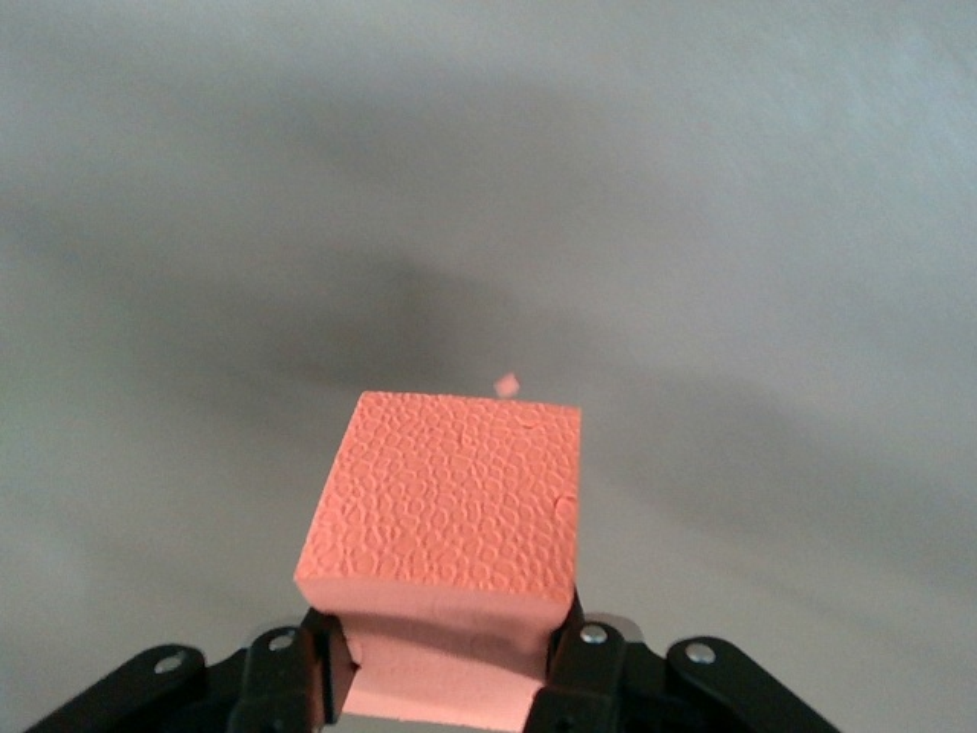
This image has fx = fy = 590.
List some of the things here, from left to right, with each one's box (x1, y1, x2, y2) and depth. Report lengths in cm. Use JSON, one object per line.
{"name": "small pink foam piece", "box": [295, 392, 580, 731], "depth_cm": 13.2}
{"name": "small pink foam piece", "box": [495, 373, 521, 399], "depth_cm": 31.8}

